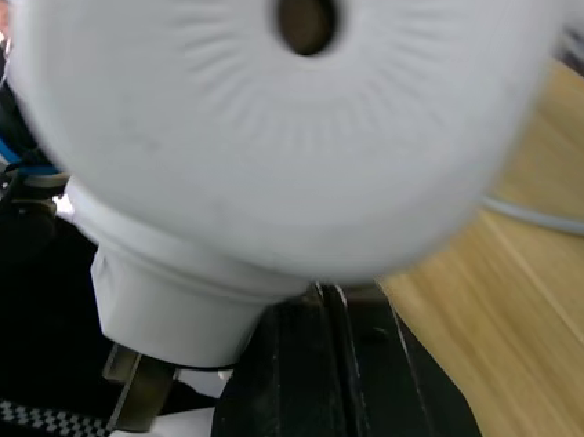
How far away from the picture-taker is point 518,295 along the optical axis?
0.28 m

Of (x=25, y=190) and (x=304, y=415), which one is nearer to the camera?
(x=304, y=415)

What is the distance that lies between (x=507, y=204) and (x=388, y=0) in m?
0.28

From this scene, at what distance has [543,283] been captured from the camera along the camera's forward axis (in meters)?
0.28

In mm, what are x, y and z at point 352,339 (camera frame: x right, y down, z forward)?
(8, 15, 67)

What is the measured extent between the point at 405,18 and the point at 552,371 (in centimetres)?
24.4

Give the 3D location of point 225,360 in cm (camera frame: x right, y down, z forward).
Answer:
(-0.9, 1.9, 7.1)

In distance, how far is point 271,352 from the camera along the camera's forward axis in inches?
2.59

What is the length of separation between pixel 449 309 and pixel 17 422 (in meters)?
0.59

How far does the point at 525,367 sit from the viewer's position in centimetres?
26.1

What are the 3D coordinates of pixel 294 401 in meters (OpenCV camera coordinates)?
(0.000, 0.021, 0.060)

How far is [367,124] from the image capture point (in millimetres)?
56

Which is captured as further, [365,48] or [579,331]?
[579,331]

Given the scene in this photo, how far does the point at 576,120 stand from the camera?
31.7 cm

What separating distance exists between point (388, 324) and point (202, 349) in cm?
2.5

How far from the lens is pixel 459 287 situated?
0.991 feet

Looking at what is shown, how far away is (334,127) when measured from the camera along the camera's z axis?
56 mm

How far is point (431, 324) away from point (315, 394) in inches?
9.99

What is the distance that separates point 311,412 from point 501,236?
26.8 cm

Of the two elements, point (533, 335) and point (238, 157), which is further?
point (533, 335)

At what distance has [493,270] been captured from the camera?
0.967ft
